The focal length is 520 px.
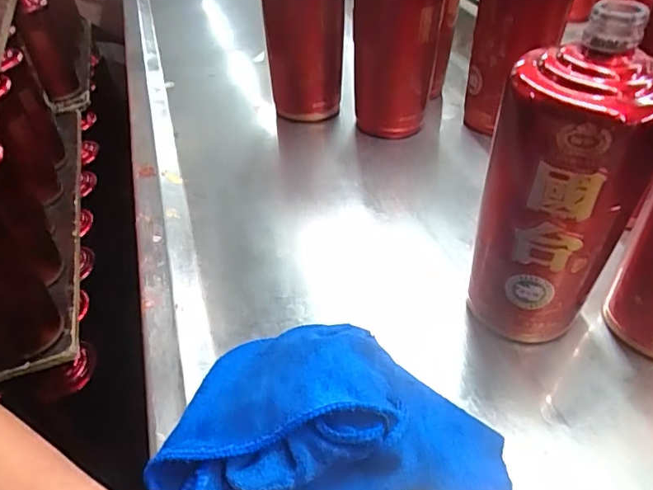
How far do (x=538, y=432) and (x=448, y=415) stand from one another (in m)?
0.226

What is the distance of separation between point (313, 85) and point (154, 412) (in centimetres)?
39.9

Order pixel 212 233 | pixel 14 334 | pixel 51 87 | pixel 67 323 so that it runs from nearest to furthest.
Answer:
1. pixel 212 233
2. pixel 14 334
3. pixel 67 323
4. pixel 51 87

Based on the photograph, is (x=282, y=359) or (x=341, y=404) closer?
(x=341, y=404)

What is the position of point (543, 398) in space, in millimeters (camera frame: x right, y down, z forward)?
(182, 129, 426)

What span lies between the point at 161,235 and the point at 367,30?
30.5 cm

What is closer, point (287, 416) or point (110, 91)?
point (287, 416)

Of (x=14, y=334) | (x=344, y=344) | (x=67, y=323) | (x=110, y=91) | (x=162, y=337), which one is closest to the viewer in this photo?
(x=344, y=344)

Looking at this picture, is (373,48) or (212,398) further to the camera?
(373,48)

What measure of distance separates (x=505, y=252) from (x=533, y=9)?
27.7 centimetres

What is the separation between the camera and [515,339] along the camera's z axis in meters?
0.339

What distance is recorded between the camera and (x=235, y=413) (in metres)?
0.278

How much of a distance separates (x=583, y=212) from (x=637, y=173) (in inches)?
1.26

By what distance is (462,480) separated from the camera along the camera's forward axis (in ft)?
0.868

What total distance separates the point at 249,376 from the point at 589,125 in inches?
8.53

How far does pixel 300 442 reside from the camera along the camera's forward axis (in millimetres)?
249

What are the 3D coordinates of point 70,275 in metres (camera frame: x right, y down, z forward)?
(-0.308, 0.038, 0.634)

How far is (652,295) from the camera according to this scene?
12.16 inches

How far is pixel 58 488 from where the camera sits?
229 mm

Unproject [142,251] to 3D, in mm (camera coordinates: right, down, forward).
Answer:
(-144, 6, 413)

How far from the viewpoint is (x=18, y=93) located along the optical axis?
0.636 m

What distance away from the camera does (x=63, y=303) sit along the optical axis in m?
0.594

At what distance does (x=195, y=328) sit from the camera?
36.4cm
